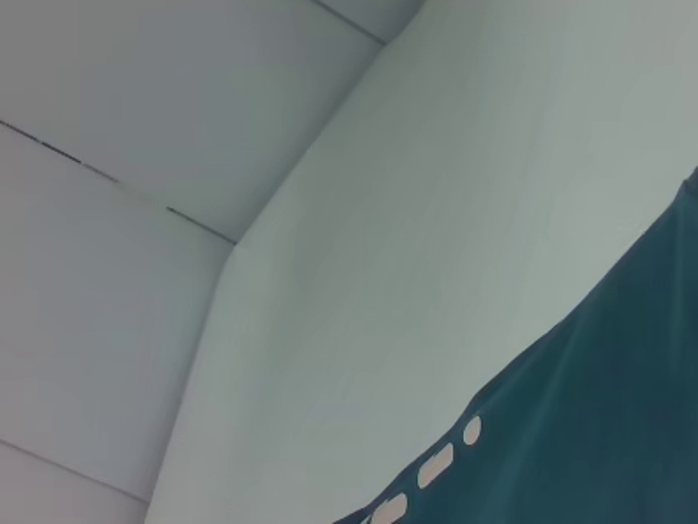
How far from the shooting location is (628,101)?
21.75 inches

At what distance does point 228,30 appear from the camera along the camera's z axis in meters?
1.130

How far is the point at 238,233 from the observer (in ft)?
4.462

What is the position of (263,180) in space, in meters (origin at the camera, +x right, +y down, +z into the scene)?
(-0.103, -0.098, 1.286)

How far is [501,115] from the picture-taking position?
71.7 cm

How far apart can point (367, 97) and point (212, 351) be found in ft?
1.105

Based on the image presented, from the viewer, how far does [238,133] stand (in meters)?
1.232

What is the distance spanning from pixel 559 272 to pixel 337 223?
0.459 metres

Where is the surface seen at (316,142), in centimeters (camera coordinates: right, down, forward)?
(-3.8, -13.9, 123.2)

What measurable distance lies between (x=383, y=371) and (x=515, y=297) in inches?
5.95

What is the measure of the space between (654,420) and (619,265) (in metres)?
0.076

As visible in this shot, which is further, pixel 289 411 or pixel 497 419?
pixel 289 411

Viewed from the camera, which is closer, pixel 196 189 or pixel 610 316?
pixel 610 316

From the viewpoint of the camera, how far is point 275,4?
1101 mm

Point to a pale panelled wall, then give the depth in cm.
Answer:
(11, 104), 122.5 cm

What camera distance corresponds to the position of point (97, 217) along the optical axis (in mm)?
1288

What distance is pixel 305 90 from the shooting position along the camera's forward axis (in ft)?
3.876

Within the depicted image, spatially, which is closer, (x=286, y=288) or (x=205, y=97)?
(x=286, y=288)
